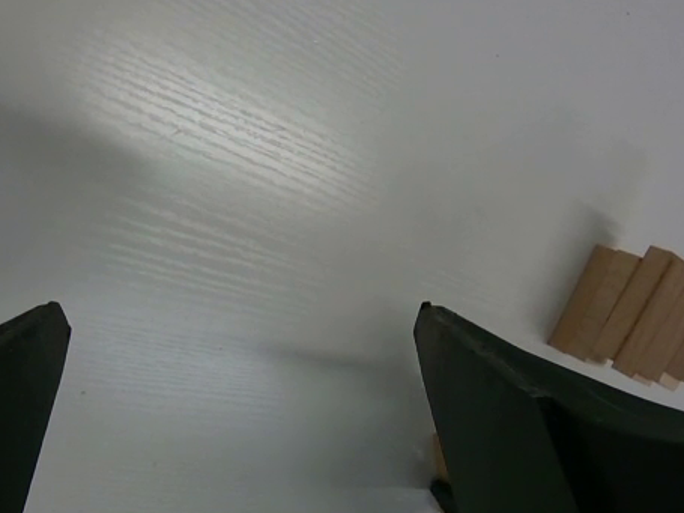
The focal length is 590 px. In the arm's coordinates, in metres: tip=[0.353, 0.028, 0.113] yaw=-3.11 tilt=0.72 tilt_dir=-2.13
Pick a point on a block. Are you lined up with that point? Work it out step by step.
Block: at (657, 259)
Spot straight below the gripper: (132, 223)
Error right in the picture ≈ 0.307 m
Error up in the picture ≈ -0.053 m
Picture right, in the arm's axes = (cos(yaw), sin(yaw)) = (cos(-3.11), sin(-3.11)) = (-1.000, -0.032)
Picture up, in the arm's axes = (-sin(yaw), cos(yaw)) = (0.032, -1.000)
Move = error right × picture right + error up × picture up = 0.307 × (-1.000, -0.032) + (-0.053) × (0.032, -1.000) = (-0.309, 0.043) m
Goal = tip + move = (0.353, 0.028) + (-0.309, 0.043) = (0.044, 0.071) m
Distance to move = √((-0.309)² + 0.043²) = 0.312 m
Lined up (within 0.02 m)? 0.312 ≥ 0.02, so no
